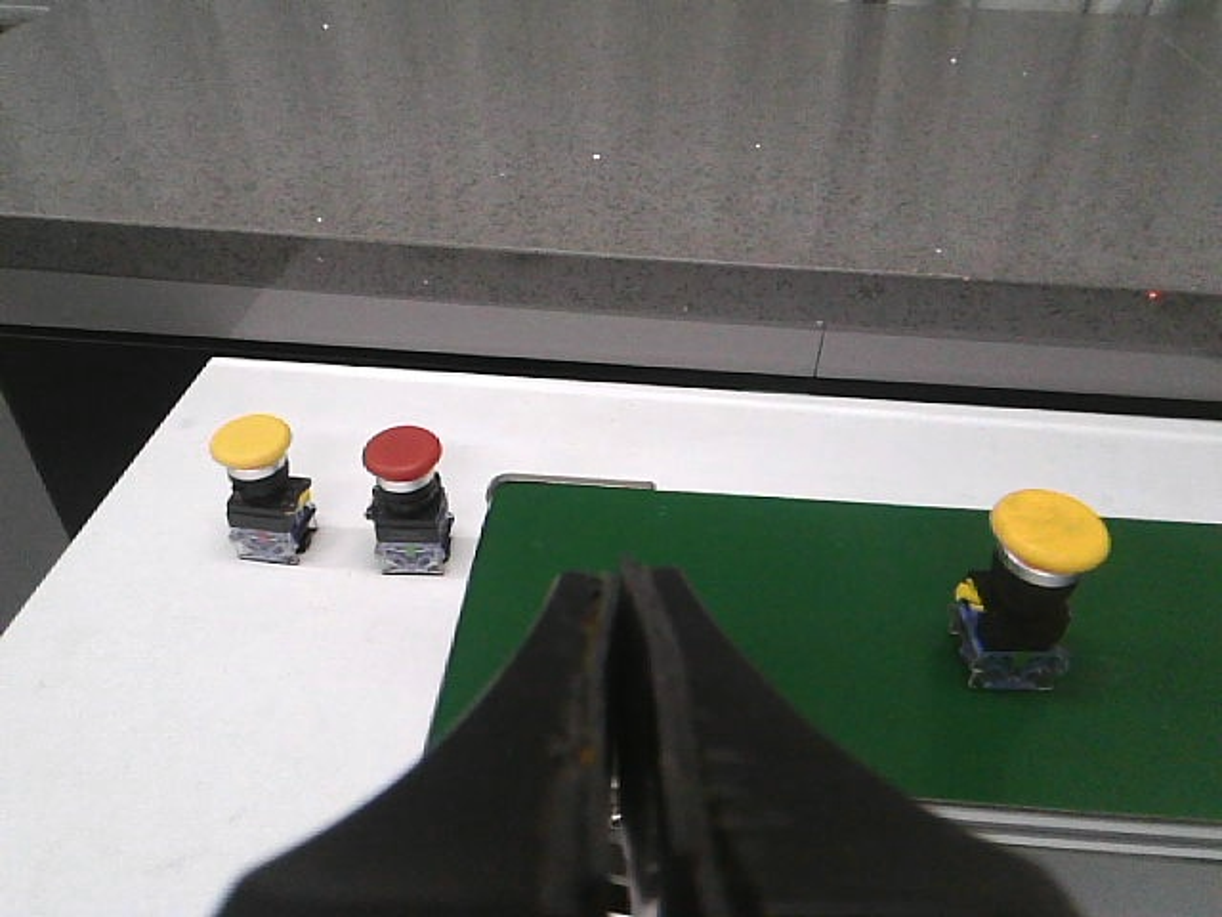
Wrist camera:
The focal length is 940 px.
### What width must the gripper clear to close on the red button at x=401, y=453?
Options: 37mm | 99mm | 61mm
37mm

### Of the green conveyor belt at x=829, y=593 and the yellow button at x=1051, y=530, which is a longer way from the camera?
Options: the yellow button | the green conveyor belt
the green conveyor belt

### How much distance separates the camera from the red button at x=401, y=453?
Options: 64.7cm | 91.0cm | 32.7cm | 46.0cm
46.0cm

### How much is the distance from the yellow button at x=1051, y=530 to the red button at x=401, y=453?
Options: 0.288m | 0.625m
0.288m

